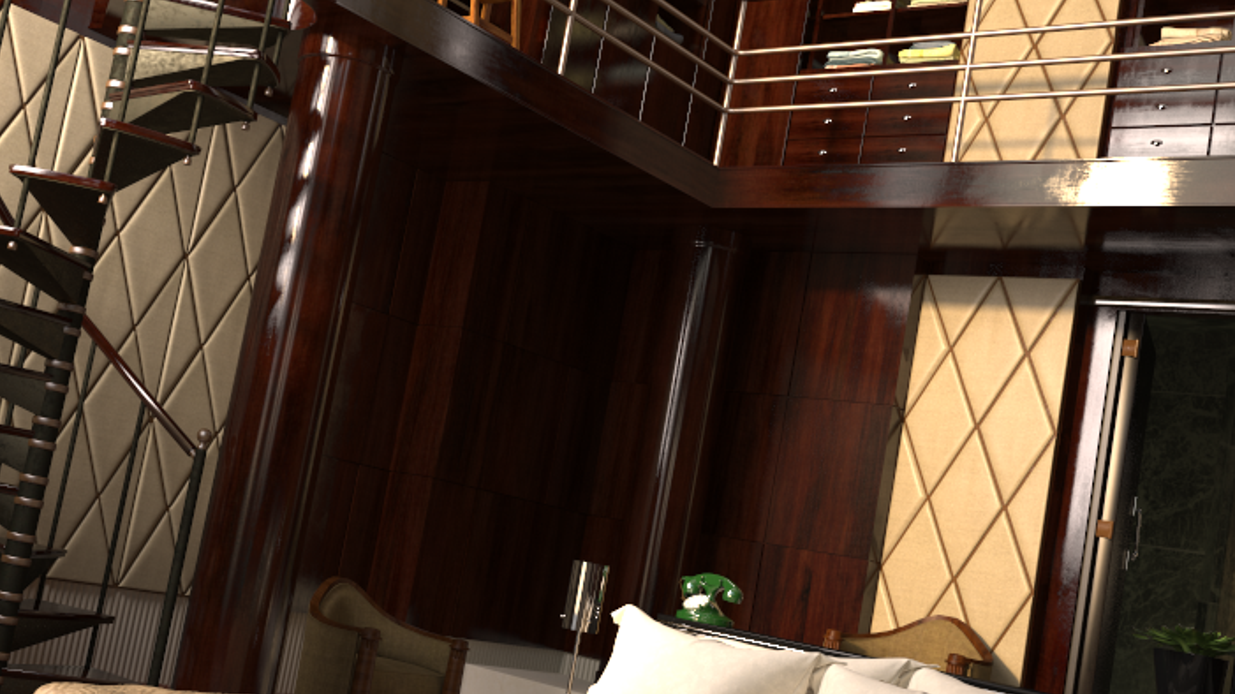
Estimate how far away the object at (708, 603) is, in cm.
416.4
